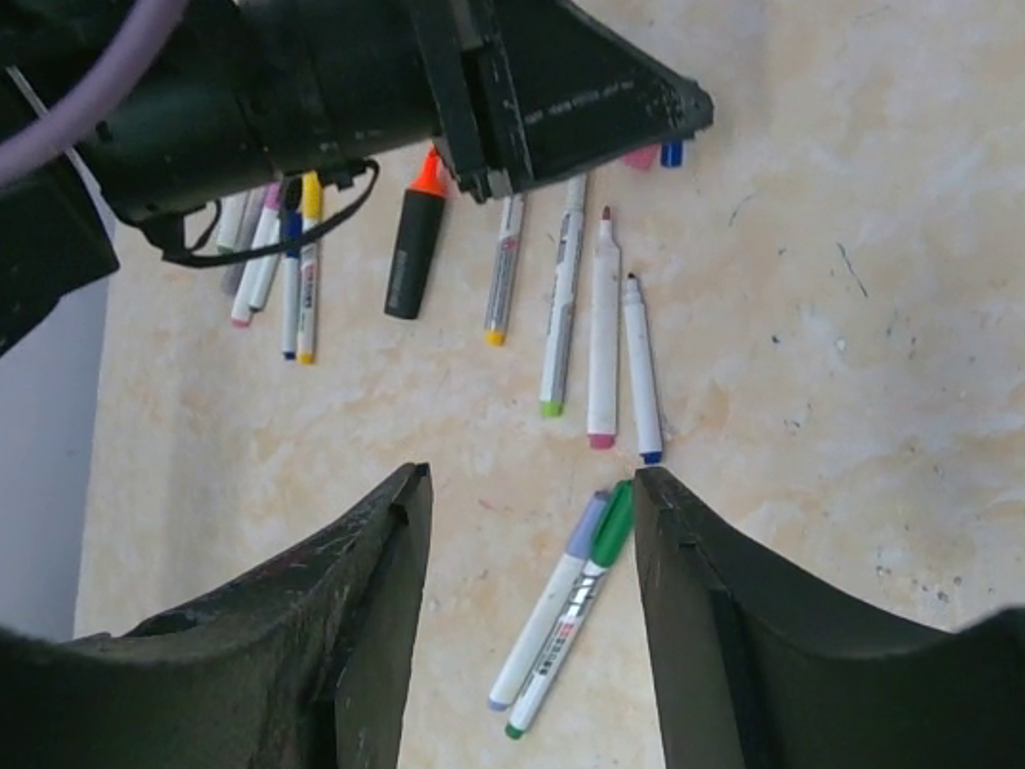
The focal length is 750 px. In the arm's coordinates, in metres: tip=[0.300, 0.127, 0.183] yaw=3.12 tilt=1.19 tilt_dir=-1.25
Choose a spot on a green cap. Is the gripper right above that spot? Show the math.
Green cap: at (612, 536)
Spot straight below the gripper: (832, 493)
Error right in the picture: about -0.094 m
Error up in the picture: about -0.017 m
Picture right, in the arm's axes = (cos(yaw), sin(yaw)) = (cos(3.12), sin(3.12)) = (-1.000, 0.022)
Picture up, in the arm's axes = (-sin(yaw), cos(yaw)) = (-0.022, -1.000)
Move = error right * picture right + error up * picture up = -0.094 * (-1.000, 0.022) + (-0.017) * (-0.022, -1.000) = (0.094, 0.015) m
Target = tip + move = (0.300, 0.127) + (0.094, 0.015) = (0.394, 0.142) m
Length of the move = sqrt(0.094^2 + 0.015^2) = 0.095 m
Lined up (within 0.02 m)? 0.095 >= 0.02, so no
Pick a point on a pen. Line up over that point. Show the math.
Pen: at (551, 599)
Spot straight below the gripper: (832, 493)
Error right in the picture: about -0.129 m
Error up in the picture: about -0.047 m
Picture right, in the arm's axes = (cos(yaw), sin(yaw)) = (cos(3.12), sin(3.12)) = (-1.000, 0.022)
Picture up, in the arm's axes = (-sin(yaw), cos(yaw)) = (-0.022, -1.000)
Move = error right * picture right + error up * picture up = -0.129 * (-1.000, 0.022) + (-0.047) * (-0.022, -1.000) = (0.130, 0.044) m
Target = tip + move = (0.300, 0.127) + (0.130, 0.044) = (0.430, 0.171) m
Length of the move = sqrt(0.130^2 + 0.044^2) = 0.137 m
Already lined up (within 0.02 m)? 0.137 >= 0.02, so no
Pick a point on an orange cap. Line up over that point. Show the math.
Orange cap: at (429, 182)
Spot straight below the gripper: (832, 493)
Error right in the picture: about -0.209 m
Error up in the picture: about 0.177 m
Picture right, in the arm's axes = (cos(yaw), sin(yaw)) = (cos(3.12), sin(3.12)) = (-1.000, 0.022)
Picture up, in the arm's axes = (-sin(yaw), cos(yaw)) = (-0.022, -1.000)
Move = error right * picture right + error up * picture up = -0.209 * (-1.000, 0.022) + 0.177 * (-0.022, -1.000) = (0.205, -0.182) m
Target = tip + move = (0.300, 0.127) + (0.205, -0.182) = (0.505, -0.055) m
Length of the move = sqrt(0.205^2 + (-0.182)^2) = 0.274 m
Already lined up (within 0.02 m)? 0.274 >= 0.02, so no
